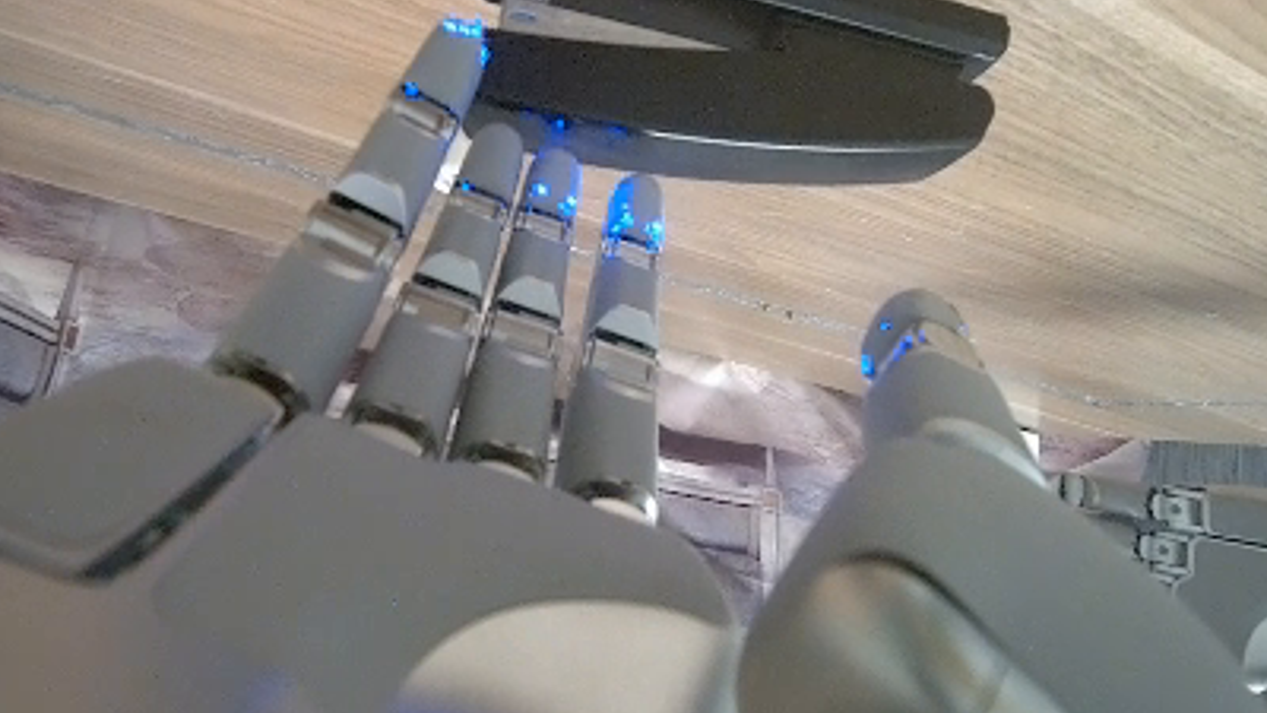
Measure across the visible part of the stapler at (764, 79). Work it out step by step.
Actual size ~ 13.5 cm
Endpoints: (501, 12), (982, 136)
Apparent size = sqrt((982 - 501)**2 + (136 - 12)**2) = 497 px
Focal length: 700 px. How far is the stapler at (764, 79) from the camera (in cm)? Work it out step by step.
Distance = focal length * actual size / apparent size = 700 * 13.5 / 497 = 19.0 cm
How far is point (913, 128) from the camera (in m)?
0.189
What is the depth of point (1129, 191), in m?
0.277
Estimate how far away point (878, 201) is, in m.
0.331
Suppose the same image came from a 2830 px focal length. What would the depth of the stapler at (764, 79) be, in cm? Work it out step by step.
Distance = focal length * actual size / apparent size = 2830 * 13.5 / 497 = 76.9 cm
